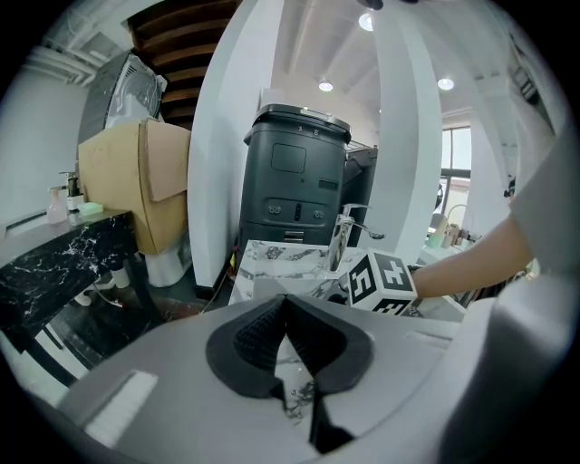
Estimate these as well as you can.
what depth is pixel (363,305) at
Looks like 0.137 meters.
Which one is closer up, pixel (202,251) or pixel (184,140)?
Pixel (184,140) is closer to the camera.
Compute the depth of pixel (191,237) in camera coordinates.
0.569 meters from the camera.
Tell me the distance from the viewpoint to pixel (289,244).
Roughly 0.378 meters from the viewpoint.
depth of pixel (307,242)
Roughly 0.728 meters from the viewpoint.
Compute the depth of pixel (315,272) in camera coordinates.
0.331 meters.
